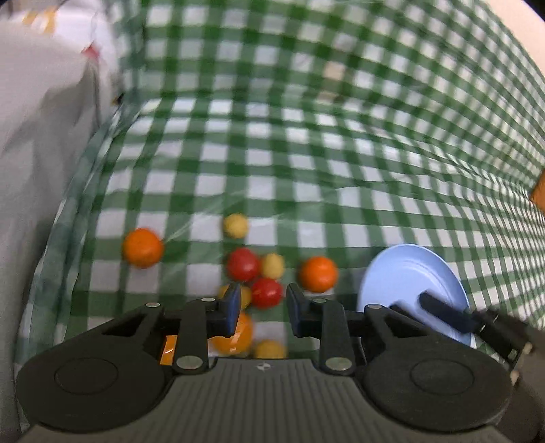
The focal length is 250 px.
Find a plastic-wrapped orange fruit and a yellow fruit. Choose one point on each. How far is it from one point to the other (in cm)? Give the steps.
Plastic-wrapped orange fruit: pixel (142, 246), depth ≈ 20.7 cm
Yellow fruit: pixel (273, 262), depth ≈ 24.0 cm
Offset in the image plane ≈ 11.8 cm
Depth offset = 24.0 - 20.7 = 3.3 cm
Distance = √(offset in the image plane² + depth offset²) = √(11.8² + 3.3²) = 12.3 cm
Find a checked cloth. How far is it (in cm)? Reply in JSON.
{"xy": [358, 128], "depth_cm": 42.0}
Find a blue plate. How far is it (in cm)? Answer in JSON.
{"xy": [404, 271], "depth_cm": 28.3}
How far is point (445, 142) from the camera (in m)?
0.48
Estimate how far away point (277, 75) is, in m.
0.37
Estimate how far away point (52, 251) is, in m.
0.17
